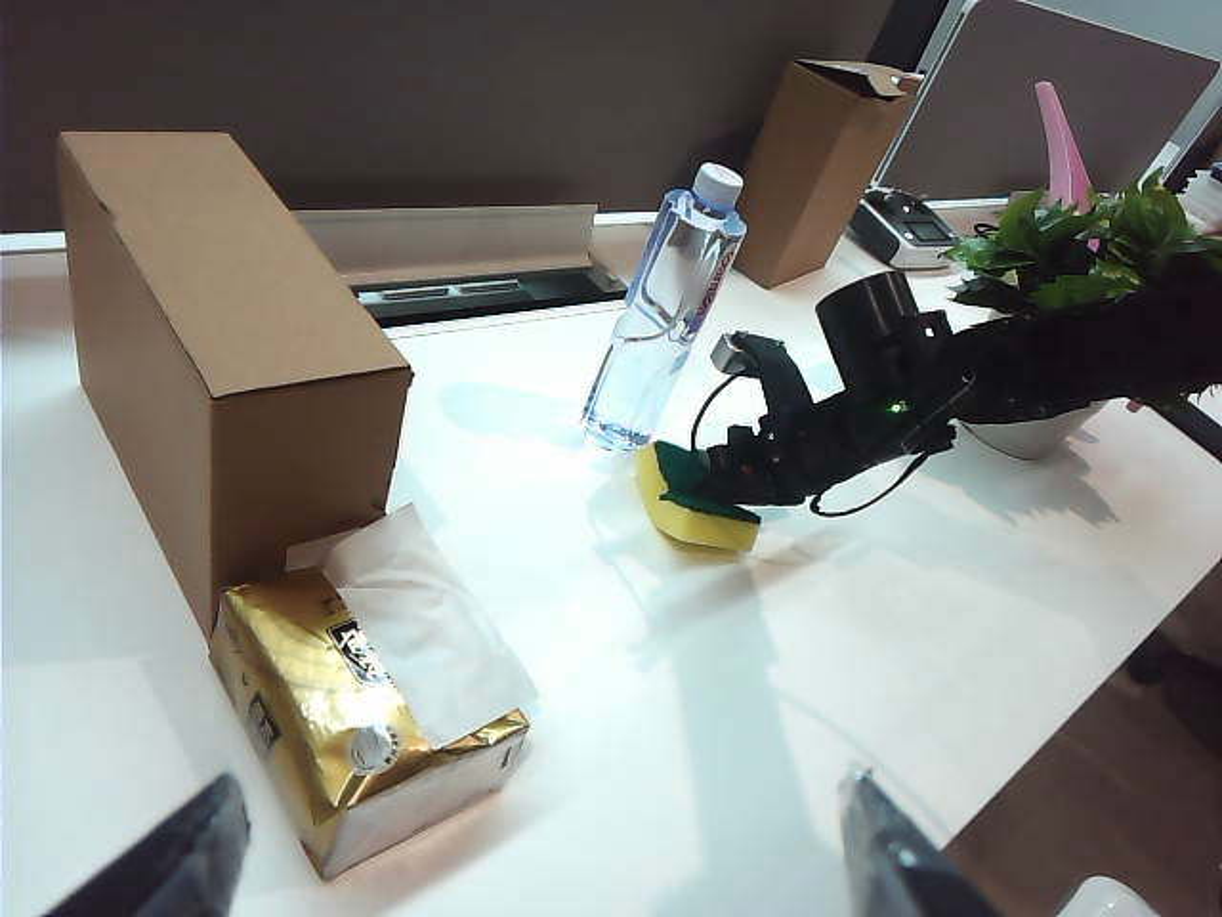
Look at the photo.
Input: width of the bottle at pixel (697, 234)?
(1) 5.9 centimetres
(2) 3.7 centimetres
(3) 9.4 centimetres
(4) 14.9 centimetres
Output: (1)
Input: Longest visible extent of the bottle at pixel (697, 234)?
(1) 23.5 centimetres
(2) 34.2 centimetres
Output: (1)
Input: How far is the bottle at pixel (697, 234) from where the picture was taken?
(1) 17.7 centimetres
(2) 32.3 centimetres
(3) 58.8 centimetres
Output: (3)
